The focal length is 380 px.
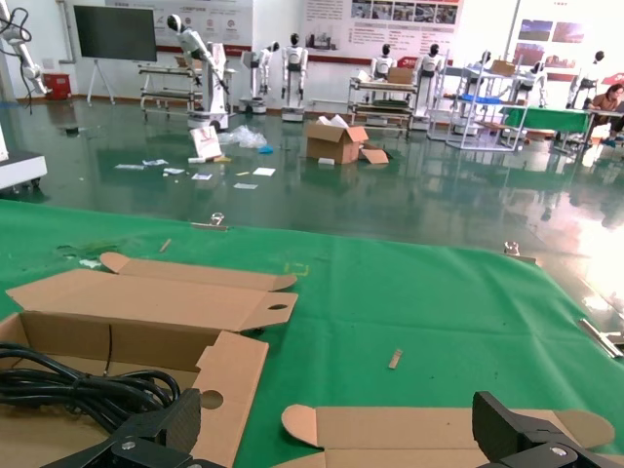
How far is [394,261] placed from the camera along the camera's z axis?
67.3 cm

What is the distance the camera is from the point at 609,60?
4.957 metres

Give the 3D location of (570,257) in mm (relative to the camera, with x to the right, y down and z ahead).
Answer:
(1665, 138, 2453)

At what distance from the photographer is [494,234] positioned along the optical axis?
8.953ft

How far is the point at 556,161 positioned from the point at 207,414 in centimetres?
551.9

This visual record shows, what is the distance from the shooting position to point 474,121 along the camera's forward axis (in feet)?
17.358

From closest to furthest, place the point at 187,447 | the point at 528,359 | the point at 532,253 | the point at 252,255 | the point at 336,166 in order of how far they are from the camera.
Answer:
the point at 187,447, the point at 528,359, the point at 252,255, the point at 532,253, the point at 336,166

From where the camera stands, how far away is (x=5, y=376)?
1.119ft

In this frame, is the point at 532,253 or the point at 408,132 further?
the point at 408,132

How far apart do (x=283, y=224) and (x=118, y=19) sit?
493.3cm

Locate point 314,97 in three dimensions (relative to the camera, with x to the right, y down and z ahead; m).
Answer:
(0.005, -2.169, 5.928)

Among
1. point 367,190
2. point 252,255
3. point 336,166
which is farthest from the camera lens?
point 336,166

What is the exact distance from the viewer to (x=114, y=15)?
5.471 m

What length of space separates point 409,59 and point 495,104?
4.850ft

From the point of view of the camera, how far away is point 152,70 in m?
5.563

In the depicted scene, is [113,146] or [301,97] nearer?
[113,146]

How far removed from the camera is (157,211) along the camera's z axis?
275.5 centimetres

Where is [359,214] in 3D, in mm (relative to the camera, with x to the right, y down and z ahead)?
(348, -166, 2953)

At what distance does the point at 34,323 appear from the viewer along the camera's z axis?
39.9 cm

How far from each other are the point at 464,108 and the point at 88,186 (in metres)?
4.635

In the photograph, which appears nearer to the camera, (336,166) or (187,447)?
(187,447)

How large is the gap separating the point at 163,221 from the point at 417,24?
227.69 inches

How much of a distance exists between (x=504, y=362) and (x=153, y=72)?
6335 millimetres
